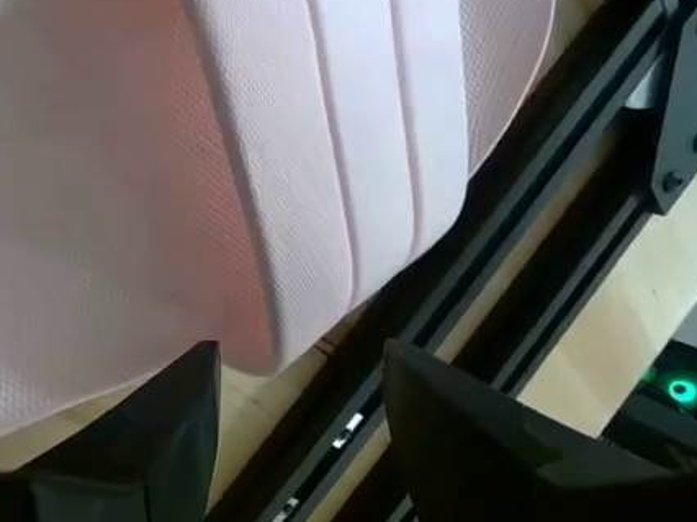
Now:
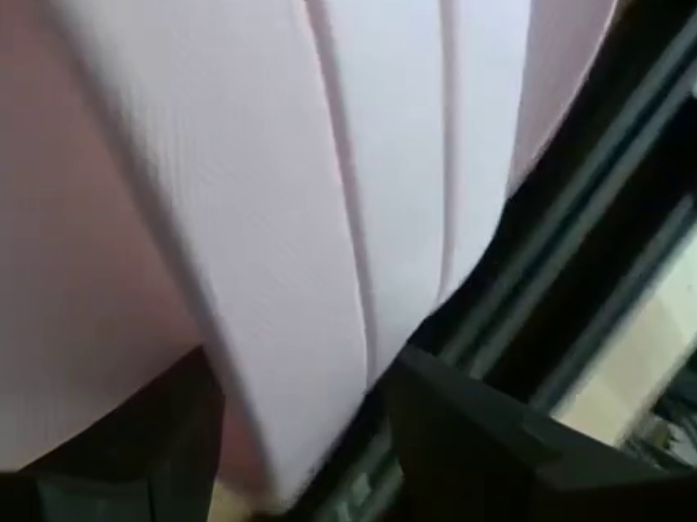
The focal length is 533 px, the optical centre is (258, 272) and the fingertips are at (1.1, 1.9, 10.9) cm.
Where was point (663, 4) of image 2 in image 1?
[598, 36]
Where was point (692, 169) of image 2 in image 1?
[634, 172]
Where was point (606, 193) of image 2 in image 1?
[558, 183]
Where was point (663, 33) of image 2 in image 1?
[598, 58]
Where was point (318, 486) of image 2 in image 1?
[313, 424]
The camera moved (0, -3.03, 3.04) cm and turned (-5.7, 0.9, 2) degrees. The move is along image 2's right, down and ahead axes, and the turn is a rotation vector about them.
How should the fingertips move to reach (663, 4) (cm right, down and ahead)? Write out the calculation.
Match in image 1: (598, 36)
Lens distortion: small
With the camera's turn undone = (598, 36) rotated by (5.7, -0.9, -2) degrees = (594, -40)
Disparity in x = 594 - 663 = -69 px
Pixels from centre = 594 - 258 = 336 px
Depth = (focal length * move right - pixels from centre * move ahead) / disparity = (533 * 0 - 336 * 3.04) / (-69) = (0 - 1021.44) / (-69) = -1021.44 / (-69) = 14.8 cm
Right of the camera ≈ 11.4 cm
Down from the camera ≈ -7.6 cm
Offset = (right, down, depth) - fingertips = (11.4, -7.6, 14.8) - (1.1, 1.9, 10.9) = (10.3, -9.5, 3.9) cm
Between the fingers? no
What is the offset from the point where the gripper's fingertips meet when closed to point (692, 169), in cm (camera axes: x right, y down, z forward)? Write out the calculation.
Match in image 1: (634, 172)
Lens distortion: small
With the camera's turn undone = (634, 172) rotated by (5.7, -0.9, -2) degrees = (626, 104)
Disparity in x = 626 - 692 = -66 px
Pixels from centre = 626 - 258 = 368 px
Depth = (focal length * move right - pixels from centre * move ahead) / disparity = (533 * 0 - 368 * 3.04) / (-66) = (0 - 1118.72) / (-66) = -1118.72 / (-66) = 17.0 cm
Right of the camera ≈ 14.1 cm
Down from the camera ≈ -3.4 cm
Offset = (right, down, depth) - fingertips = (14.1, -3.4, 17.0) - (1.1, 1.9, 10.9) = (13.0, -5.3, 6.1) cm
Between the fingers? no
